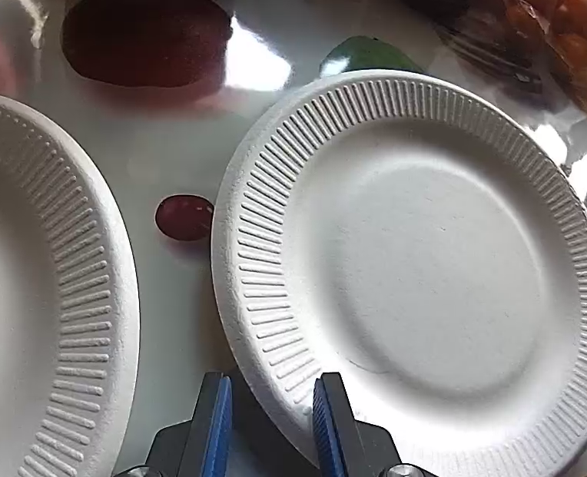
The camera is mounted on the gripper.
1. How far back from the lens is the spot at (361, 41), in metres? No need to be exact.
Estimated at 0.24 metres.
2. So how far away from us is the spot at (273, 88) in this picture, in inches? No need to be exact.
It's about 8 inches away.
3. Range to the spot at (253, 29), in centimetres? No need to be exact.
It's roughly 22 centimetres from the lens.
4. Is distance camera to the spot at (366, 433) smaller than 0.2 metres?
yes
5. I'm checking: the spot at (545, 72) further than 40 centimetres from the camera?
no
